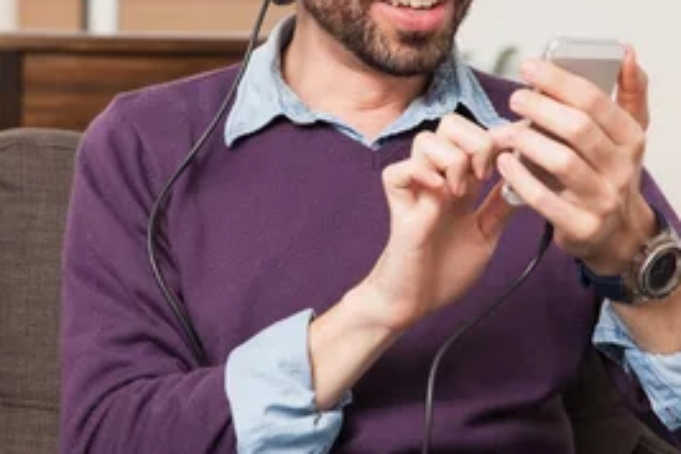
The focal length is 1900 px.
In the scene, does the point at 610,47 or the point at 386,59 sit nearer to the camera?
the point at 610,47

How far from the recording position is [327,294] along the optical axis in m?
1.37

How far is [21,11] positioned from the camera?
20.2 feet

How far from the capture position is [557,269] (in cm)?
142

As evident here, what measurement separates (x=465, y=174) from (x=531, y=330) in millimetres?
261

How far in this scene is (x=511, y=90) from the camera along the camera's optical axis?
152 cm

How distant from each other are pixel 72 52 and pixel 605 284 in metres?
1.80

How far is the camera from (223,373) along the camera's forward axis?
1.27 metres

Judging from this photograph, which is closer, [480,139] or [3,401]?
[480,139]

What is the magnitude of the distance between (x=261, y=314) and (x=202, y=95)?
0.21 meters

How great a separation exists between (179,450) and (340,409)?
11 centimetres

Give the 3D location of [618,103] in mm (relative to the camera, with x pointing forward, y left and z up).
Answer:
(1243, -180, 80)

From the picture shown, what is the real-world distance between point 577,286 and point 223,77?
33 centimetres

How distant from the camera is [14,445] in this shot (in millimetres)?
1587

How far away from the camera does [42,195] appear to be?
162 centimetres

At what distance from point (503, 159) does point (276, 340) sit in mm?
201

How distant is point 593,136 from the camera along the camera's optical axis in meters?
1.15

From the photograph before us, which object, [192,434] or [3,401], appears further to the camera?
[3,401]

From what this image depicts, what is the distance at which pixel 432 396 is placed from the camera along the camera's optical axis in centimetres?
130

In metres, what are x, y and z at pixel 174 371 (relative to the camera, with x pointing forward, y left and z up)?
(1.34, 0.12, -0.10)

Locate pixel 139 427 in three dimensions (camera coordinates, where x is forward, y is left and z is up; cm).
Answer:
(128, 14, -13)
